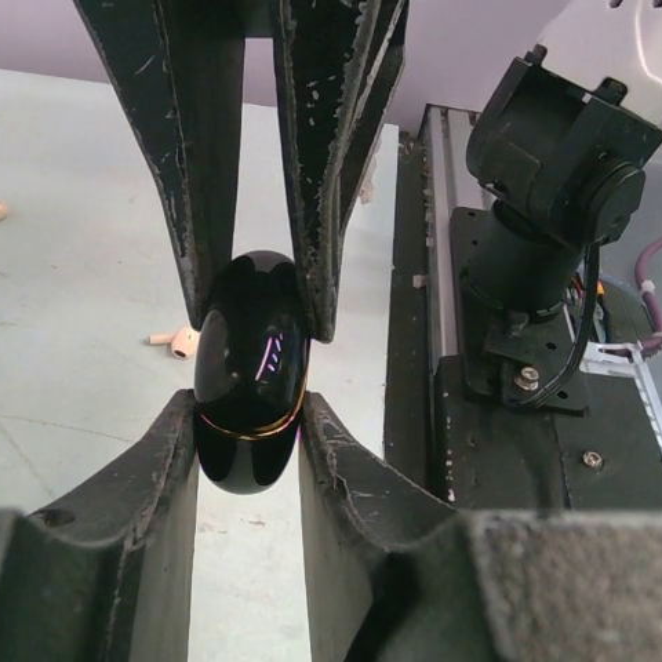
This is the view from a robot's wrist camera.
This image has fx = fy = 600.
Q1. From the wrist camera, does the beige earbud @ column 181, row 345 show up left or right of the gripper?
A1. left

Q2. How much reach is still needed along the approach axis to get level with the beige earbud @ column 181, row 345? (Unit: centimetres)
A2. 13.9

